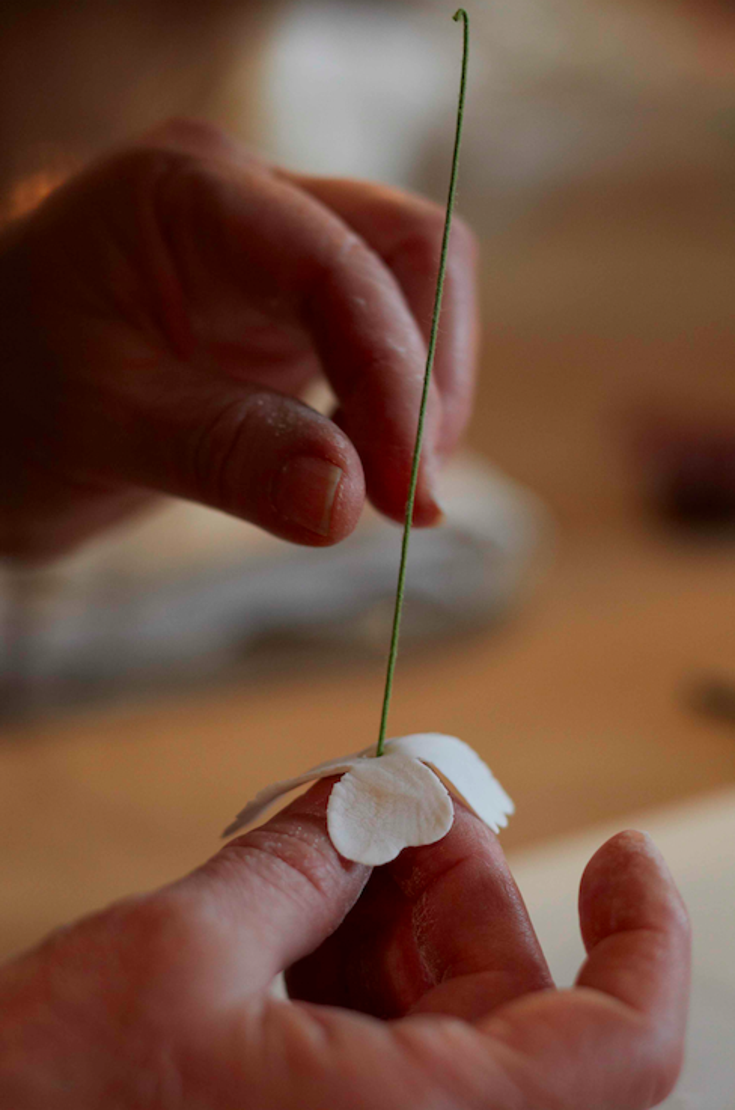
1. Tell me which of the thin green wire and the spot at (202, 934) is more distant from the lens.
The thin green wire.
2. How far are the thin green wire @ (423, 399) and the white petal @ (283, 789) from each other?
73 millimetres.
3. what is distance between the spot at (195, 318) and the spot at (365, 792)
148 millimetres.
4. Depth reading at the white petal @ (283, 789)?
287 millimetres.
